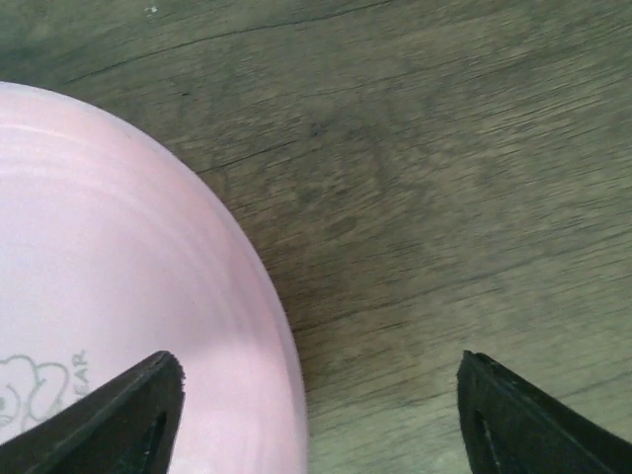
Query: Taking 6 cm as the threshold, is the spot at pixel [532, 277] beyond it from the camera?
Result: yes
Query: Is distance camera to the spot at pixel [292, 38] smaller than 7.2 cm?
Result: no
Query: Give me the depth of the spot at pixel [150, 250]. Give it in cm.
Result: 12.8 cm
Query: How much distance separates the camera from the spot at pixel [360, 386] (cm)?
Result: 12.6 cm
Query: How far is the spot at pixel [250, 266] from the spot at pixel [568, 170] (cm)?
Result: 11.1 cm
